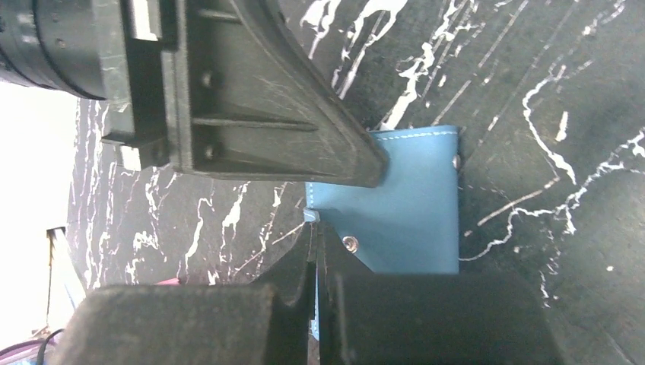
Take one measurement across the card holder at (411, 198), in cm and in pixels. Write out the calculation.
True size ≈ 7.0 cm
Edges: (306, 199), (458, 199)
Size in pixels = 458 - 306 = 152 px
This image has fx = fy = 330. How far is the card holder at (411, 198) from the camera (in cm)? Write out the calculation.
Distance from the camera = focal length * true size / size in pixels = 330 * 7.0 / 152 = 15.2 cm
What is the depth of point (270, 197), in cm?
23.2
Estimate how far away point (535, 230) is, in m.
0.133
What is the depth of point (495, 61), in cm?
13.7
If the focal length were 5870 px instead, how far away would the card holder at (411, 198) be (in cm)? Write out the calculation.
Distance from the camera = focal length * true size / size in pixels = 5870 * 7.0 / 152 = 270.3 cm
